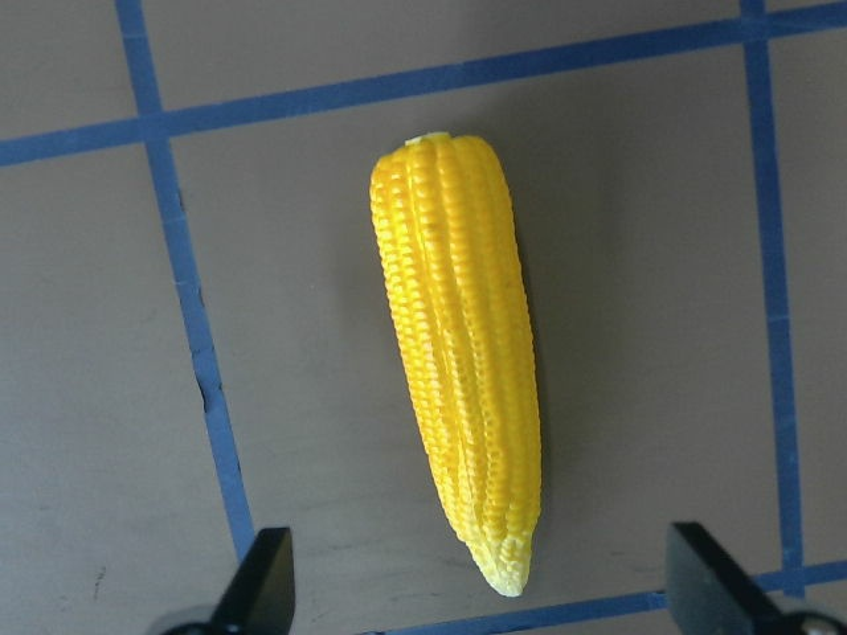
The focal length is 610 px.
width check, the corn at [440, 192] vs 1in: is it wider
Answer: Yes
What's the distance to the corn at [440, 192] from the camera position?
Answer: 19.9cm
